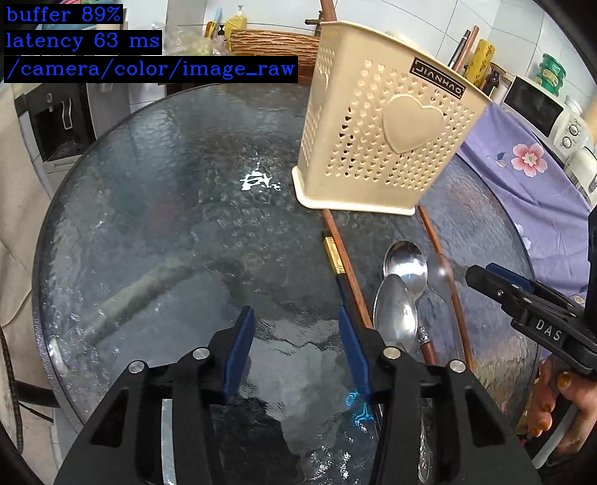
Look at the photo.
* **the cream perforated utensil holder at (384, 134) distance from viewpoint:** 14.5 centimeters
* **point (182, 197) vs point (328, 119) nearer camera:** point (328, 119)
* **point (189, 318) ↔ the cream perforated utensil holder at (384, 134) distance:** 18.6 centimeters
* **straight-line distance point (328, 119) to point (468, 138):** 78.8 centimeters
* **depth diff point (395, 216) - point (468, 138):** -34.6 centimeters
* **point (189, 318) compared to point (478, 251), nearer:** point (189, 318)
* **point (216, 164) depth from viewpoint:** 22.2 centimeters
